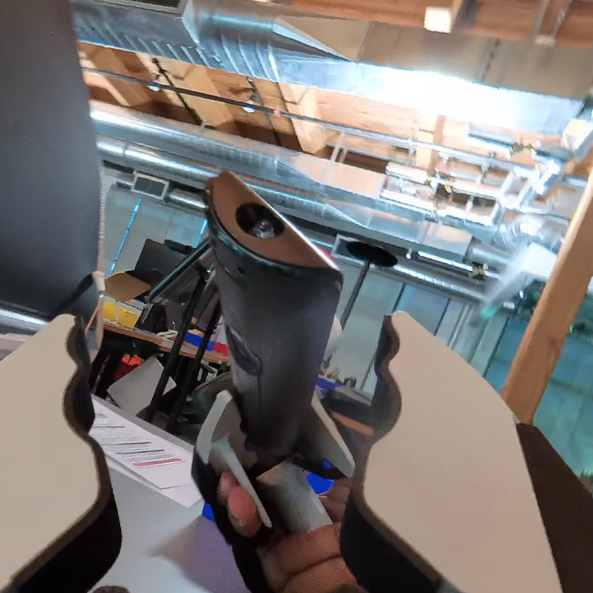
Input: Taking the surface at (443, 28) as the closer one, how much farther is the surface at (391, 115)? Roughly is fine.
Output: 168 centimeters, approximately.
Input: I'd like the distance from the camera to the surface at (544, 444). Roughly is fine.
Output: I'd estimate 9 centimeters.
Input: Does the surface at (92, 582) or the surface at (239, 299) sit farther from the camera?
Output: The surface at (239, 299) is further away.
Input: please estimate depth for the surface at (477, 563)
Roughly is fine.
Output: It's roughly 6 centimeters from the lens.
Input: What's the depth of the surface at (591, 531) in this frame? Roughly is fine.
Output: The surface at (591, 531) sits about 7 centimeters away.
